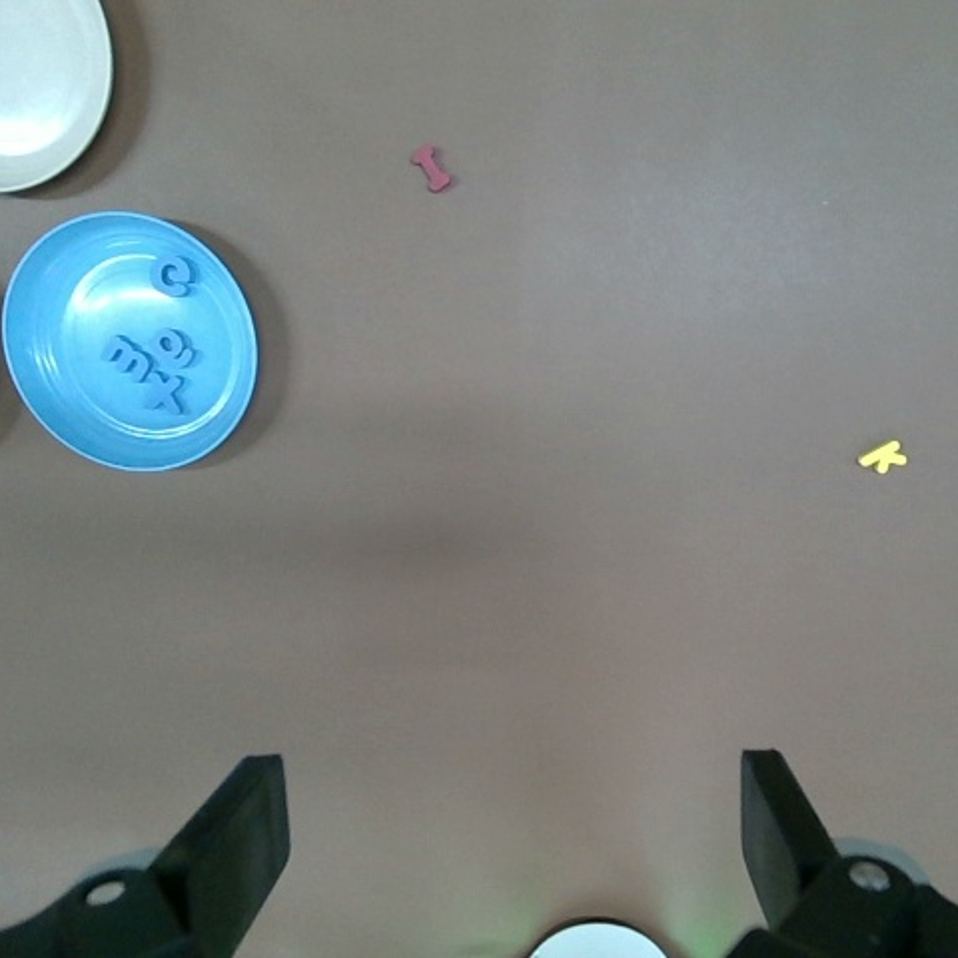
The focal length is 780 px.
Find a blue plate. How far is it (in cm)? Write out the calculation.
Location: (130, 338)
Endpoints: (130, 214), (130, 468)
Apparent size = 468 - 214 = 254 px
Actual size ~ 19.4 cm
Distance from the camera = focal length * actual size / apparent size = 780 * 19.4 / 254 = 59.6 cm
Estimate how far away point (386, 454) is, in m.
0.627
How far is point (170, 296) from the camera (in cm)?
59.6
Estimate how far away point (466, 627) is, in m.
0.660
